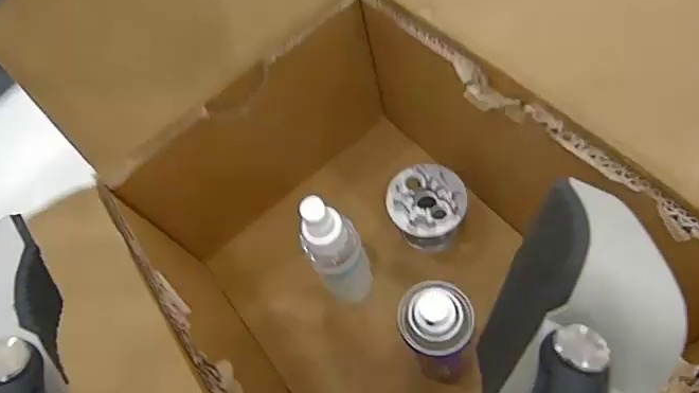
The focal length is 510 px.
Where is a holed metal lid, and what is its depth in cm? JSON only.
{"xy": [426, 203], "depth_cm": 38.5}
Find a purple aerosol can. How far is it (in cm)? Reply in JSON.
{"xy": [434, 331], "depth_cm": 28.6}
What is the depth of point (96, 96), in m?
0.349
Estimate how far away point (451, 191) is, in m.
0.383
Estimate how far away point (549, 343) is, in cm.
7.6
